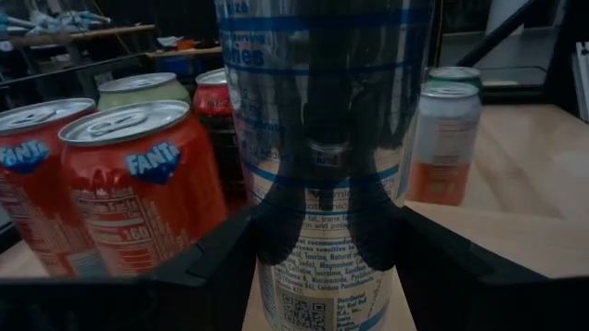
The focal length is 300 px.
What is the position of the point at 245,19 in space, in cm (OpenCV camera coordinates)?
(-1.0, -3.1, 6.3)

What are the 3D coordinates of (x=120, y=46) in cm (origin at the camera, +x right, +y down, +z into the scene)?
(-200.7, -136.5, 345.0)

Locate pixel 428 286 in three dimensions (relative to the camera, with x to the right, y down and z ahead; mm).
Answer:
(35, 31, 76)

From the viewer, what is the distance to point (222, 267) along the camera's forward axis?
2.61 inches

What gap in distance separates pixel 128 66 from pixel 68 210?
12.891 ft

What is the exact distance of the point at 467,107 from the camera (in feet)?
0.872

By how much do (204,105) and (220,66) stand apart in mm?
3147

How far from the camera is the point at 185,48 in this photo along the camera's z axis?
2.783m

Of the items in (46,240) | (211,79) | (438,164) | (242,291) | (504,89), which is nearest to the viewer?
(242,291)

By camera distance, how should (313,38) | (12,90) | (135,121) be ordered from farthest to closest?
1. (12,90)
2. (135,121)
3. (313,38)

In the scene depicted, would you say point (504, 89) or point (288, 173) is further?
point (504, 89)

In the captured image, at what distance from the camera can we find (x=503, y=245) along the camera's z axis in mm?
215

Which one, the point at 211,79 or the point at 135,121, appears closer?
the point at 135,121

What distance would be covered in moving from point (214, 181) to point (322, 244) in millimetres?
85

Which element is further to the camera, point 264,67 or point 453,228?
point 453,228

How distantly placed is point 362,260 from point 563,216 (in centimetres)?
32.3

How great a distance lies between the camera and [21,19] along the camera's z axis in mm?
2961

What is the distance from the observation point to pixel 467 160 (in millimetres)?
292

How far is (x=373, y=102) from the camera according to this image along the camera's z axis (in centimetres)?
6.6

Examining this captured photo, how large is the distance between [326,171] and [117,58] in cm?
400.2

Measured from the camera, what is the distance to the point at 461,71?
0.329 meters

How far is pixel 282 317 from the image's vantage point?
99 millimetres
